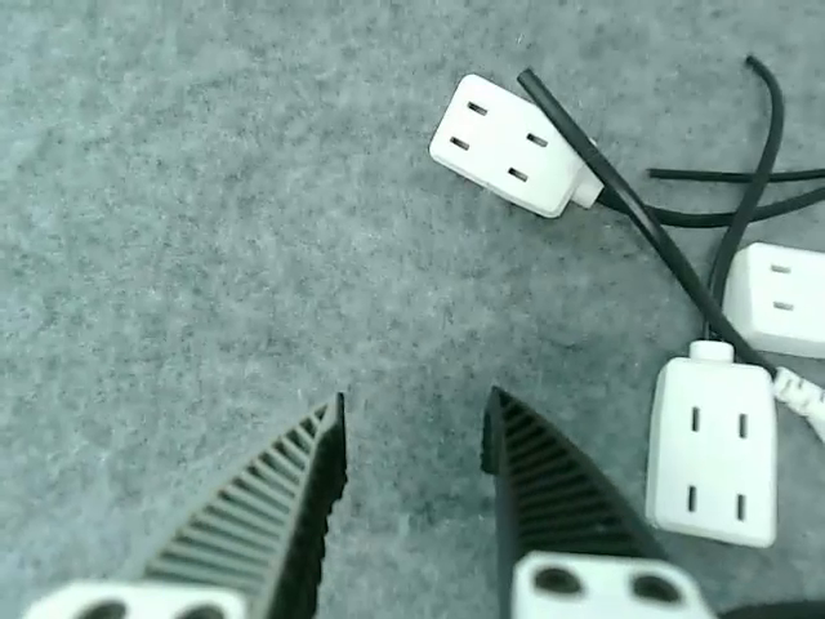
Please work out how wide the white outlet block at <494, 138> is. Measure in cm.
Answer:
Somewhere near 2.7cm.
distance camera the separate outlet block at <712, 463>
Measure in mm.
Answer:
Close to 159mm.
